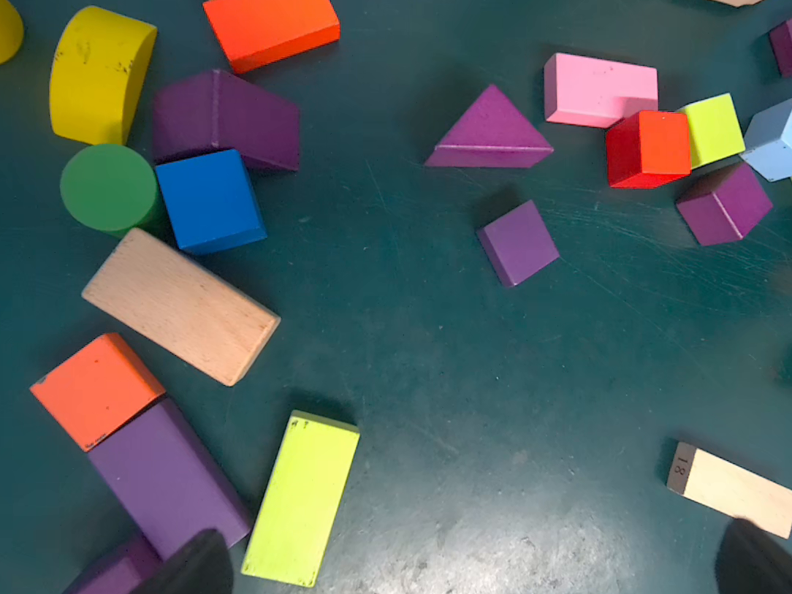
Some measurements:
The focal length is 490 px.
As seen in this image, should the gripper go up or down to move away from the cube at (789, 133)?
down

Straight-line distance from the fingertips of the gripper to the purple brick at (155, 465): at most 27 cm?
yes

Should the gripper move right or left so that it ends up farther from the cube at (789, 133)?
left

